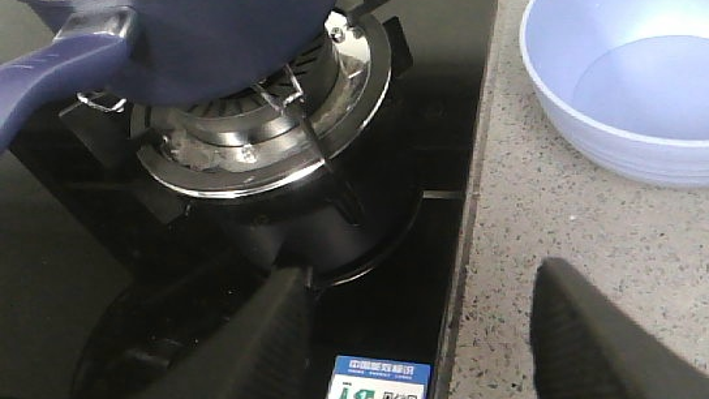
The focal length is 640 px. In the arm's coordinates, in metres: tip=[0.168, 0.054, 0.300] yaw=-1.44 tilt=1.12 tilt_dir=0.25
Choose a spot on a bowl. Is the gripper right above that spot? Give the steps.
Bowl: at (679, 42)
Where the gripper would land: below the image
Error right in the image ~ 0.117 m
Error up in the image ~ 0.232 m
Image right, in the arm's axes = (cos(yaw), sin(yaw)) = (cos(-1.44), sin(-1.44)) = (0.130, -0.991)
Image up, in the arm's axes = (-sin(yaw), cos(yaw)) = (0.991, 0.130)
Move = error right * image right + error up * image up = 0.117 * (0.130, -0.991) + 0.232 * (0.991, 0.130) = (0.245, -0.086) m
Target = tip + move = (0.168, 0.054) + (0.245, -0.086) = (0.413, -0.032) m
Distance to move = sqrt(0.245**2 + (-0.086)**2) = 0.260 m
Lined up (within 0.02 m)? 0.260 >= 0.02, so no
